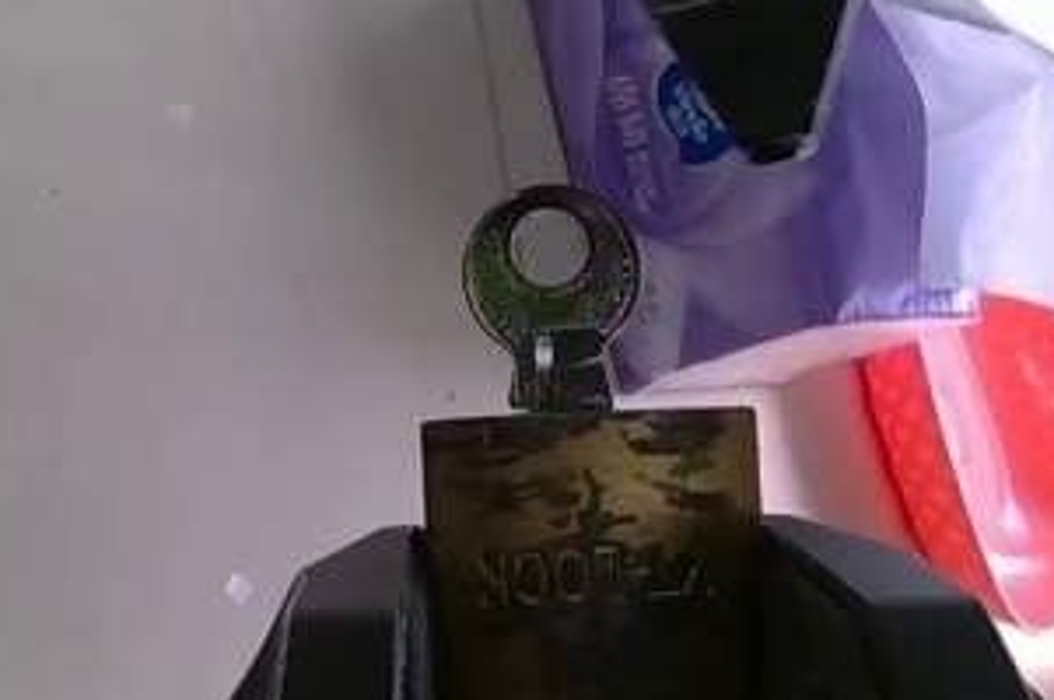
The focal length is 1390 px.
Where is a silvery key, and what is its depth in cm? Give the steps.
Pixel: (548, 302)
Edges: (467, 299), (635, 299)
Size in the image = 635 - 467 = 168 px
Actual size ~ 1.3 cm
Distance from the camera = focal length * actual size / size in the image = 1390 * 1.3 / 168 = 10.8 cm
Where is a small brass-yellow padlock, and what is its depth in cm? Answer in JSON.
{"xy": [590, 568], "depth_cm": 9.6}
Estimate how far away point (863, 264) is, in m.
0.308
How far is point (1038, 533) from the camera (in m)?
0.454
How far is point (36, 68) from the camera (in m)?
0.267
